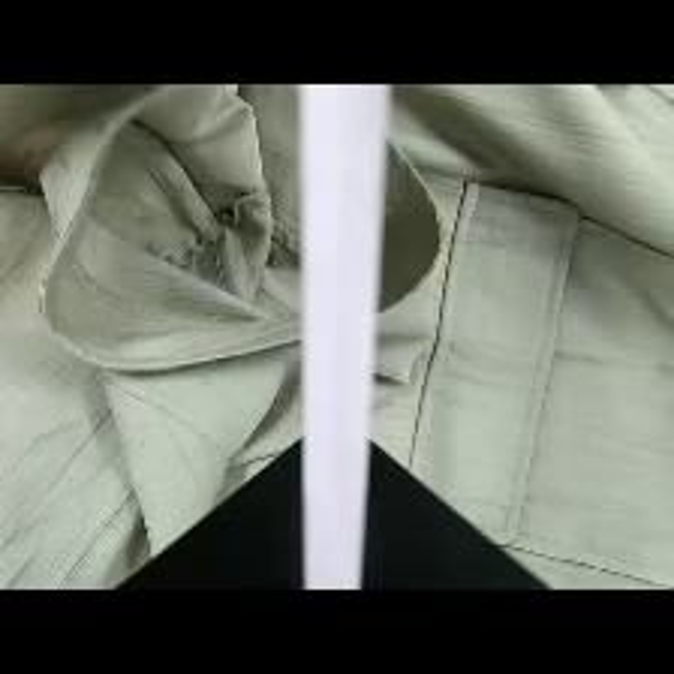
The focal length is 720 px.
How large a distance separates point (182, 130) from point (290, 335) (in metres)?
0.08

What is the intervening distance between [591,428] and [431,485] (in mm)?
73

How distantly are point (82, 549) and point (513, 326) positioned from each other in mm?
190

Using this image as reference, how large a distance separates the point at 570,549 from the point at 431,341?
0.333ft

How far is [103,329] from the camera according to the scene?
0.832 feet

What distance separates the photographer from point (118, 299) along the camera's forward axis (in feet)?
0.86

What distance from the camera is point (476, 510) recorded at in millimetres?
290

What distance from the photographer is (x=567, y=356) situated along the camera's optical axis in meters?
0.30

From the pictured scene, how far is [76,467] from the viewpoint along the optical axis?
0.865ft

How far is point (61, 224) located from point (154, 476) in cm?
9.2

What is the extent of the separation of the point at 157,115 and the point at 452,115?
0.12m

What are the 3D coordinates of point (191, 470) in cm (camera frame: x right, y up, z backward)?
(-4.2, -4.2, -24.7)

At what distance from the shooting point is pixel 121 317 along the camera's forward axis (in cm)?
25.9

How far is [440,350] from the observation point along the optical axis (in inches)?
11.67

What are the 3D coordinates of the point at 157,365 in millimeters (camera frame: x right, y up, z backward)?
(-53, -6, -246)

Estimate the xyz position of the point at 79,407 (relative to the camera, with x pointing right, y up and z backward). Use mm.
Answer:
(-87, -22, -267)

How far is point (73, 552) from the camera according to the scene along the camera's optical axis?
0.852 feet

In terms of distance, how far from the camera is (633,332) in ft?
1.02
